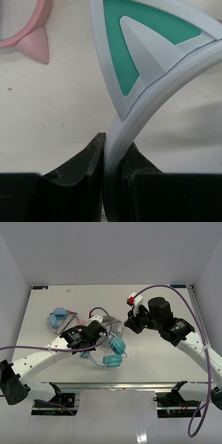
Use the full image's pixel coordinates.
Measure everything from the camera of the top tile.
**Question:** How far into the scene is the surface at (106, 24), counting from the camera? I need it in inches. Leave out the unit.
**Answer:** 3.1

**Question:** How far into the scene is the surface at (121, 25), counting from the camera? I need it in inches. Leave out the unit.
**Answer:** 3.1

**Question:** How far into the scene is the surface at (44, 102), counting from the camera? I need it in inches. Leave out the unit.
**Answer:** 13.2

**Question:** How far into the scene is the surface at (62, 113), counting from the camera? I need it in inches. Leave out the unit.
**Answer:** 13.1

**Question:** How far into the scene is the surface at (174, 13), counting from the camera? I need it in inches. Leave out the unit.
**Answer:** 2.8

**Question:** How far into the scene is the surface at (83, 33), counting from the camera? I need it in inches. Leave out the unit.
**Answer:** 11.7

